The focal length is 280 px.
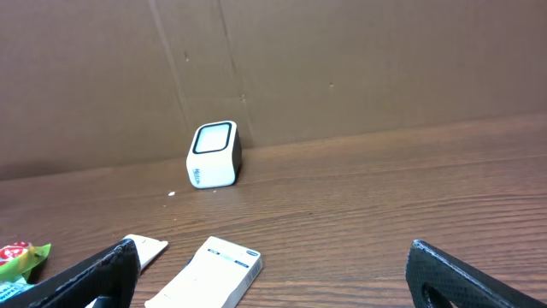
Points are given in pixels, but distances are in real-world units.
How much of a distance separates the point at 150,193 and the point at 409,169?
480mm

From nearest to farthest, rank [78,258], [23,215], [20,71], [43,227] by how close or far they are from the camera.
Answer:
[78,258] → [43,227] → [23,215] → [20,71]

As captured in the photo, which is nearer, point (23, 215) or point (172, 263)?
point (172, 263)

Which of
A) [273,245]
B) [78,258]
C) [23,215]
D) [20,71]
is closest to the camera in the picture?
[273,245]

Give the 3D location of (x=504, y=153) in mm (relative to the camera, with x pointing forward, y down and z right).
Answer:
(437, 1, 372)

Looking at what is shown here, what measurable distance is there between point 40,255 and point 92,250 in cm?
7.0

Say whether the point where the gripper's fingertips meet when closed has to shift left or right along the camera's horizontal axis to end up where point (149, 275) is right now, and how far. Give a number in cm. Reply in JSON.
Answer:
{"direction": "left", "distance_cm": 15.6}

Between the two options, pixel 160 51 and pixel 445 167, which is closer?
pixel 445 167

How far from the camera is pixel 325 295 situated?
27.9cm

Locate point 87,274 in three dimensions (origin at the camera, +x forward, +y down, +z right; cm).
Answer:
(7.0, 3.1, -4.7)

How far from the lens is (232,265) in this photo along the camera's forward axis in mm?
311

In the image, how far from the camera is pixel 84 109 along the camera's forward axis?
68.5cm

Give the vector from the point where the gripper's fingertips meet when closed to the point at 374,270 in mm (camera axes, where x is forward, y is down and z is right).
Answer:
(199, 91, 111)

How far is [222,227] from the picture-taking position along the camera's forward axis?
16.27 inches

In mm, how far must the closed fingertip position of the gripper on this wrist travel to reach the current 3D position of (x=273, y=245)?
276

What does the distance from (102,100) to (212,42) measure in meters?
0.317

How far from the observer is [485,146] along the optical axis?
0.465 meters

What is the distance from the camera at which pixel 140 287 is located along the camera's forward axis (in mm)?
336

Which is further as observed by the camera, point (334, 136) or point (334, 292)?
point (334, 136)

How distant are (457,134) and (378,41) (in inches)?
9.17

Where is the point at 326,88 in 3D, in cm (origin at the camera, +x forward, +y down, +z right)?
(58.4, -13.5, 11.8)

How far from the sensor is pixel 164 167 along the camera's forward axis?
0.662 m

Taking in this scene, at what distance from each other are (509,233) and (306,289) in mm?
232

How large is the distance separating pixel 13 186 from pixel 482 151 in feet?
3.613

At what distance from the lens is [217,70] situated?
59.9cm

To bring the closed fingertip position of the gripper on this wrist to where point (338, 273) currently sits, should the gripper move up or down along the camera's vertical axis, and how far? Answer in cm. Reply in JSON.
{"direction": "down", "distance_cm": 9.6}

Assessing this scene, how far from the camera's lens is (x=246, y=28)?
55.4 centimetres
